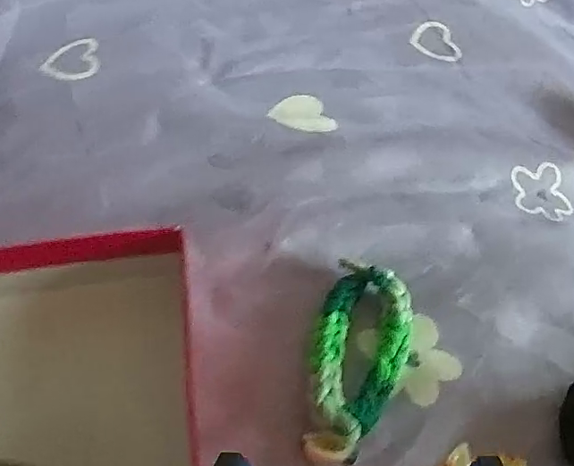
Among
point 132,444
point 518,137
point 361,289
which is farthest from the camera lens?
point 518,137

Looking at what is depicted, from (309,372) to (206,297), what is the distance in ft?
0.181

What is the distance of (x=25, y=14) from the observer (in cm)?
31.9

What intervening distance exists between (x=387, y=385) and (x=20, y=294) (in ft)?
0.526

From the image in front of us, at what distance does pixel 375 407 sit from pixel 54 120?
223 mm

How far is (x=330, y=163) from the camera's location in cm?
27.9

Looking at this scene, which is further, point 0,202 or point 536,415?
point 0,202

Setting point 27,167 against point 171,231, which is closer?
point 171,231

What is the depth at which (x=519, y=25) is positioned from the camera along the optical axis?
40.7 cm

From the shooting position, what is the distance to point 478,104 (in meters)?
0.341

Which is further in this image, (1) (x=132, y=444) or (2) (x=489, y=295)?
(2) (x=489, y=295)

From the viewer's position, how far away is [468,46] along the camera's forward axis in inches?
14.85

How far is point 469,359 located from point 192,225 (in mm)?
136

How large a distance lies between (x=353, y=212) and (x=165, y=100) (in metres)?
0.122

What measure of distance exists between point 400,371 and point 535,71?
0.288 m

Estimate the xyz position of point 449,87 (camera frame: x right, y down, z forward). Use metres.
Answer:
(0.104, -0.099, 0.347)

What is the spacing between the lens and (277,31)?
13.70 inches

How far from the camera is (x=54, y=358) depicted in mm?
206

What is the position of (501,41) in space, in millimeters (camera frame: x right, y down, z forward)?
(159, -154, 389)

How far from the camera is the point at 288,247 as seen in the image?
0.247 meters

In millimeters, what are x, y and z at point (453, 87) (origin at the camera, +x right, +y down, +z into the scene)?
(107, -99, 348)

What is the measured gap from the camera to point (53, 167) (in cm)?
26.8

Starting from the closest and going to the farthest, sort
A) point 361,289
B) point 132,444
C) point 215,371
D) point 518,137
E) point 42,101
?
point 132,444, point 215,371, point 361,289, point 42,101, point 518,137
